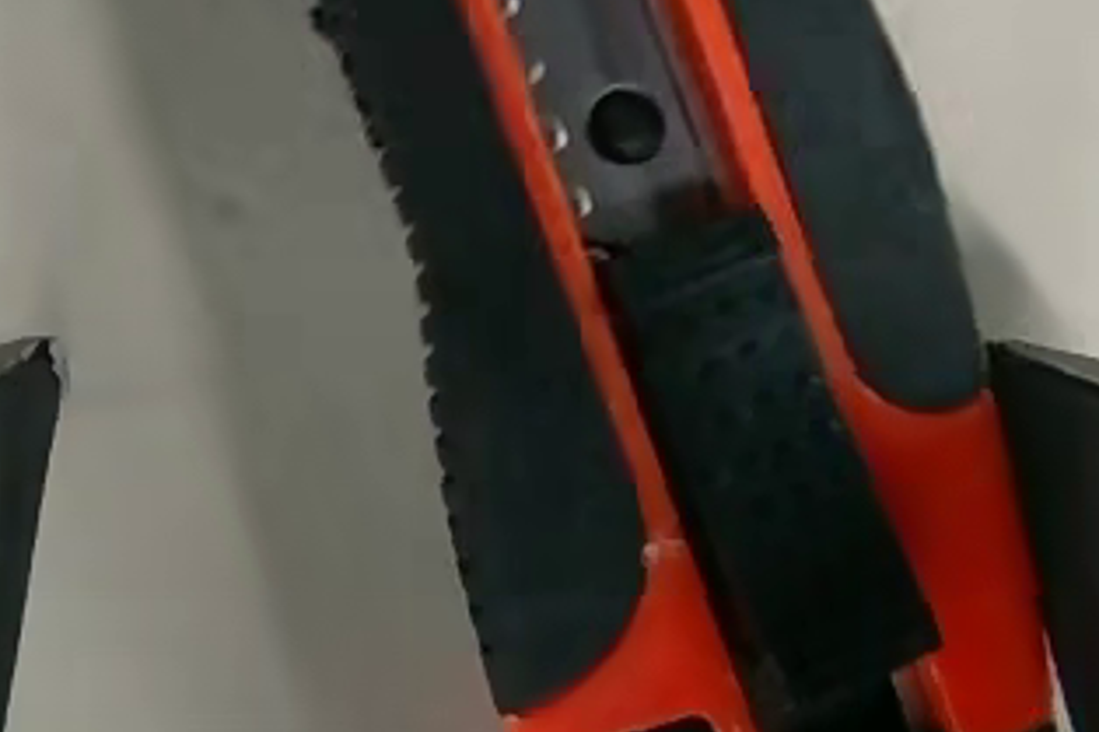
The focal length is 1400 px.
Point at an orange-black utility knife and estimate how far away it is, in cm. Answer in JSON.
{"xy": [736, 516], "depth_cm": 8.8}
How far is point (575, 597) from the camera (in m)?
0.09
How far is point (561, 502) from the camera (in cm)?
9.0
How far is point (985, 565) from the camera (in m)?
0.09
